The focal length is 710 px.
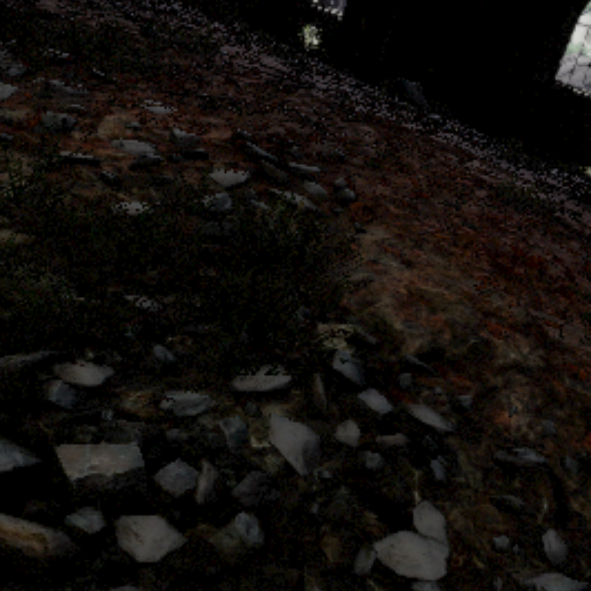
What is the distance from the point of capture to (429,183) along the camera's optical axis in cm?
360

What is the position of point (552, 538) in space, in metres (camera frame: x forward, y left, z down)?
(1.65, -0.64, 0.60)

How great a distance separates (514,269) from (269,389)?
1.37m

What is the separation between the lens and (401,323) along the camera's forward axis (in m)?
2.39

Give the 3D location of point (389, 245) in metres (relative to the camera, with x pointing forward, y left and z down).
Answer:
(2.78, -0.39, -0.20)

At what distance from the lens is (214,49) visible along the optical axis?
4947 millimetres

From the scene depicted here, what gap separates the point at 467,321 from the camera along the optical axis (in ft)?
8.16

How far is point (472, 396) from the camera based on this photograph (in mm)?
2106

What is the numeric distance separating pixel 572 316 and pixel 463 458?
1100 millimetres

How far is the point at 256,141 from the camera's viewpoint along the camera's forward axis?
3630 mm

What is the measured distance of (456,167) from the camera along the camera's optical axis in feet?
13.2

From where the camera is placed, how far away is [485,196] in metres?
3.75

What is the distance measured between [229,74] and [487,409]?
325 cm

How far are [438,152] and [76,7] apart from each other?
8.38 feet

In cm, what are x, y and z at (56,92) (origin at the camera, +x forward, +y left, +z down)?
(362, 107, -96)

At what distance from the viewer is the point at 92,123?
338 cm
